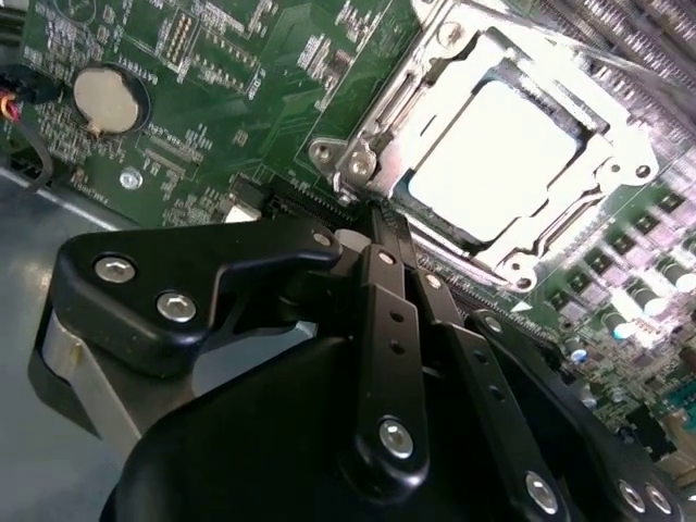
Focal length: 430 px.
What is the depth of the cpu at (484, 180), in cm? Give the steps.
Real span ≈ 4.5 cm
Endpoints: (452, 223), (539, 109)
Span in the image = sqrt((539 - 452)^2 + (223 - 109)^2) = 143 px
Distance from the camera = focal length * real span / span in the image = 430 * 4.5 / 143 = 13.5 cm
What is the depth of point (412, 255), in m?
0.14
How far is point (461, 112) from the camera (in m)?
0.13
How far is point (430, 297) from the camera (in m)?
0.12
